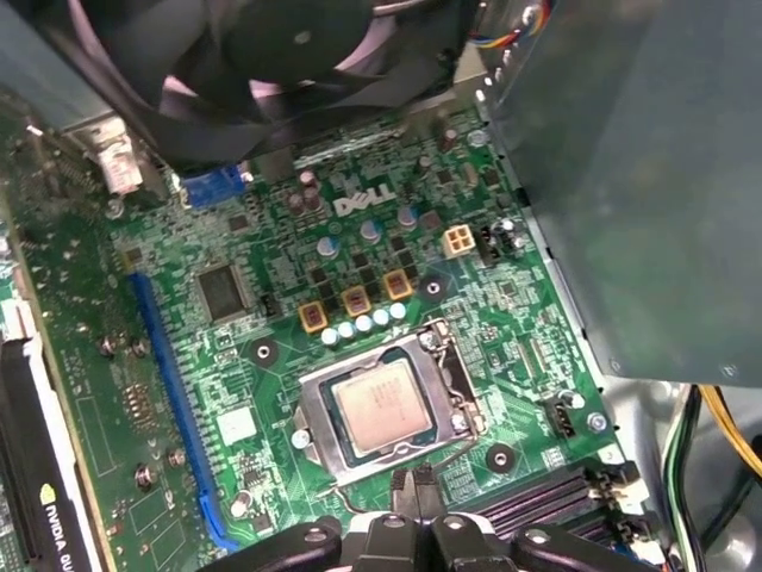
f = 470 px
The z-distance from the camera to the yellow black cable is 18 centimetres.
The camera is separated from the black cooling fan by 12 centimetres.
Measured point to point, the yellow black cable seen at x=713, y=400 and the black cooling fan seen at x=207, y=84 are 20 centimetres apart.
